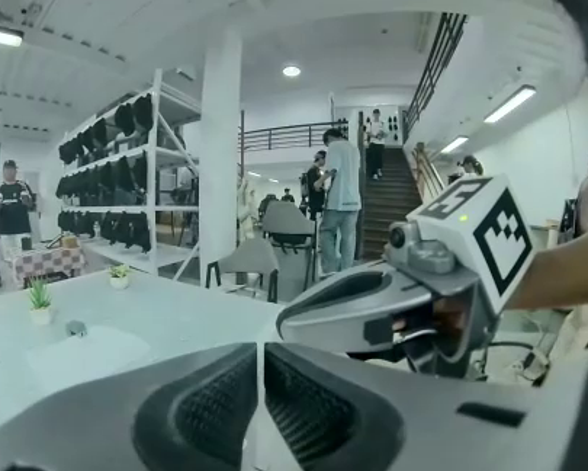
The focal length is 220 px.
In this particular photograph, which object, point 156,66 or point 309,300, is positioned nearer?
point 309,300

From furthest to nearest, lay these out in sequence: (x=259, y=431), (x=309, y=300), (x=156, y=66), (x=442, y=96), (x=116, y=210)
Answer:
(x=442, y=96)
(x=156, y=66)
(x=116, y=210)
(x=259, y=431)
(x=309, y=300)

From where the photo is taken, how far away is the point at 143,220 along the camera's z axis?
1.24 m

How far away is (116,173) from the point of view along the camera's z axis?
126.5 cm

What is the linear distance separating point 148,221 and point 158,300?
36.89 inches

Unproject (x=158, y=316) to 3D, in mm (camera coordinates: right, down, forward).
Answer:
(-335, 209, 469)

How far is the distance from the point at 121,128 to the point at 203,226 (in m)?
1.00

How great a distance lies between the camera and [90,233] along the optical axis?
1556 mm

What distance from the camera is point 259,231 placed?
6.808ft

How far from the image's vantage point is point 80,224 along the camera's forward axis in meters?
1.59

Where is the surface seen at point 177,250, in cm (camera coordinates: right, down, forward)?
(-103.3, 14.2, 177.7)

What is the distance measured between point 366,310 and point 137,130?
6.130ft

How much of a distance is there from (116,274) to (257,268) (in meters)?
1.01

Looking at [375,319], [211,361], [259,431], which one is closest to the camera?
[211,361]

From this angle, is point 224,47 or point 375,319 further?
point 224,47

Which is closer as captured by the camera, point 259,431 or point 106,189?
point 259,431

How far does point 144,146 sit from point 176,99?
1.548ft

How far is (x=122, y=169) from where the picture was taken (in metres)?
1.26

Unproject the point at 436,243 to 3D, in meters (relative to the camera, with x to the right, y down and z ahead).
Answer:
(0.106, 0.006, 0.154)

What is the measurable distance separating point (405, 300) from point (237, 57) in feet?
7.38

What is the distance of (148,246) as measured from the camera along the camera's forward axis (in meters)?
1.26

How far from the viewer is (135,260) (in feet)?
4.34

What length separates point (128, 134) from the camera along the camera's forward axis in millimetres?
1250
